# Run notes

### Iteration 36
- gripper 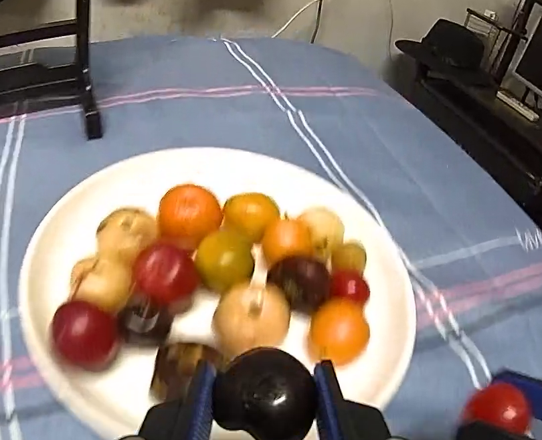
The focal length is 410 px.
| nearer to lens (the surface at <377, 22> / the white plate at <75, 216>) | the white plate at <75, 216> |
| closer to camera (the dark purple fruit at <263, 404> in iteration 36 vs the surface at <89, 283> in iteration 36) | the dark purple fruit at <263, 404> in iteration 36 |

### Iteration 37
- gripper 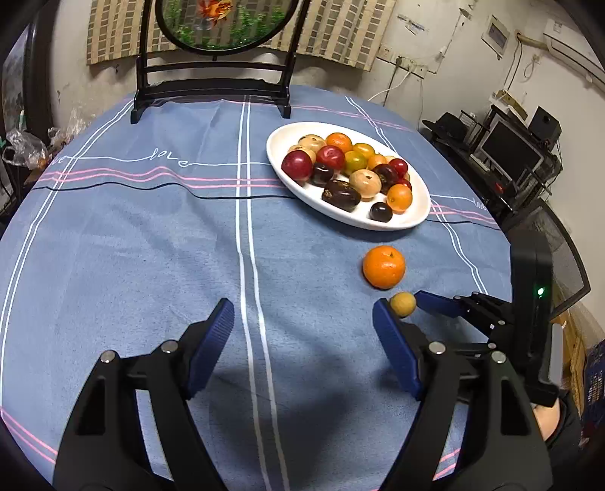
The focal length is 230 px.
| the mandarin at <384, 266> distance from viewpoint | 21.2 centimetres |
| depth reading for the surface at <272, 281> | 20.4 centimetres |
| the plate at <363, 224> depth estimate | 23.8 centimetres |
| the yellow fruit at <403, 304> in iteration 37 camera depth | 20.1 centimetres |

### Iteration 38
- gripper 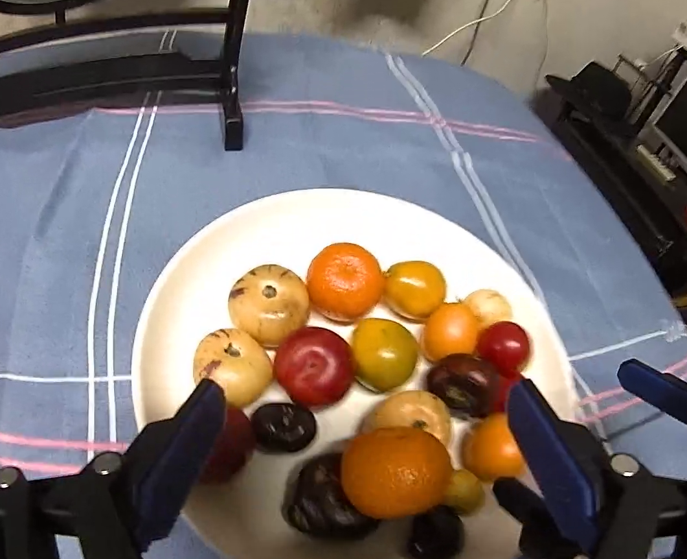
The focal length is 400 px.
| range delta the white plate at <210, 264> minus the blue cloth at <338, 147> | -12.9 centimetres |
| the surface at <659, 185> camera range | 75.9 centimetres |
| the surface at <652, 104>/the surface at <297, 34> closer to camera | the surface at <297, 34> |
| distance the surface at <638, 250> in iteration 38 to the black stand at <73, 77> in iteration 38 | 64.5 centimetres |
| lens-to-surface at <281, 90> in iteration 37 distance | 46.2 centimetres |
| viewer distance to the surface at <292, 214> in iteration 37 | 26.4 centimetres |
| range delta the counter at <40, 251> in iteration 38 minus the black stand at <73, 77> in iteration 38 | -6.2 centimetres |
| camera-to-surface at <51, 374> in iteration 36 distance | 17.3 centimetres |
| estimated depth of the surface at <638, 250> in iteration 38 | 38.5 centimetres |
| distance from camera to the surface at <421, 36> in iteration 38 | 93.3 centimetres |
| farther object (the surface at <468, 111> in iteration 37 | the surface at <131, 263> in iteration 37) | the surface at <468, 111> in iteration 37 |
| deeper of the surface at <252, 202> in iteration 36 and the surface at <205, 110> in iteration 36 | the surface at <205, 110> in iteration 36 |
